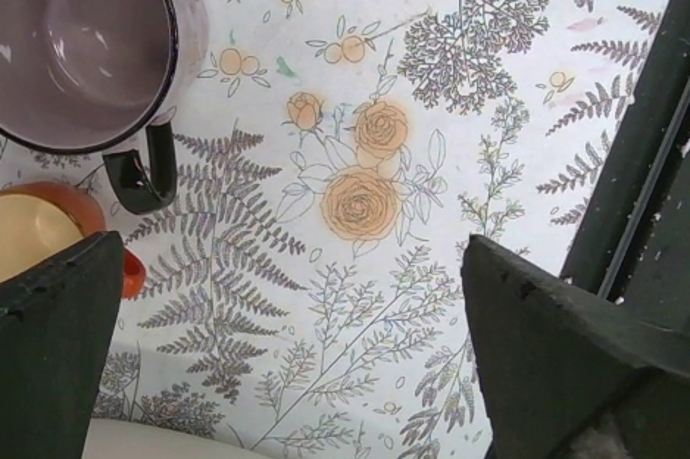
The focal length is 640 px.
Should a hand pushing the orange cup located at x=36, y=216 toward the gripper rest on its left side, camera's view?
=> Yes.
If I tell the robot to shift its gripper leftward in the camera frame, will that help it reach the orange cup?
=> Yes.
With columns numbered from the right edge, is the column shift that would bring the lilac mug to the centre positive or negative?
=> Negative.
